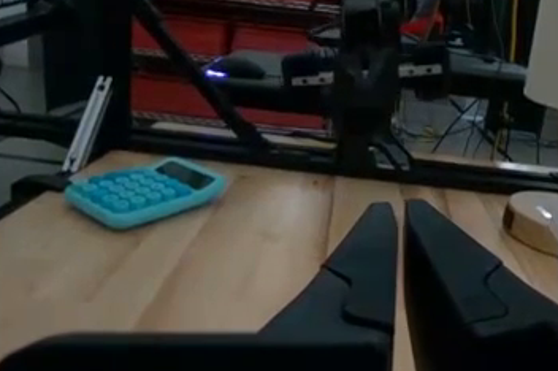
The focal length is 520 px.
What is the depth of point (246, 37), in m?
2.754
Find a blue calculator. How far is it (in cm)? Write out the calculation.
Pixel: (129, 197)
Edge pixels: (82, 209), (218, 175)
Size in the image = √((218 - 82)² + (209 - 175)²) = 140 px
Physical size ≈ 15.7 cm
Distance from the camera = focal length · physical size / size in the image = 520 · 15.7 / 140 = 58.3 cm
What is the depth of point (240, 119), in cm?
75.9
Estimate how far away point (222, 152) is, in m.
0.764
